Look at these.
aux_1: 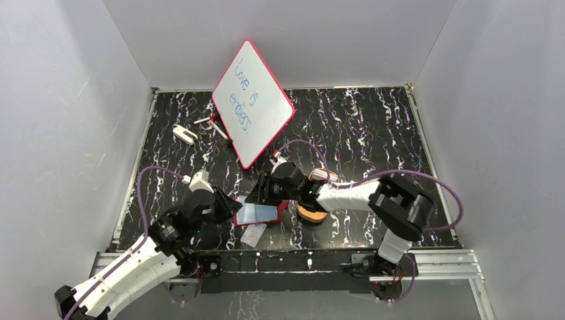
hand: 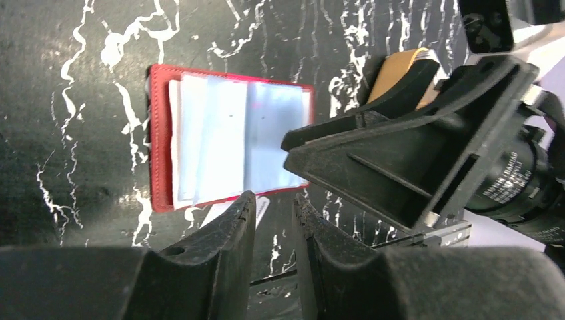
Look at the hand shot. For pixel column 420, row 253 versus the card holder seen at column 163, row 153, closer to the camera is pixel column 420, row 253.
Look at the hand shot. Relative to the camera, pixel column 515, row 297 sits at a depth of 3.0 cm.
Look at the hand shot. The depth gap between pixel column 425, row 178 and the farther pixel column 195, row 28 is 5.0 cm.
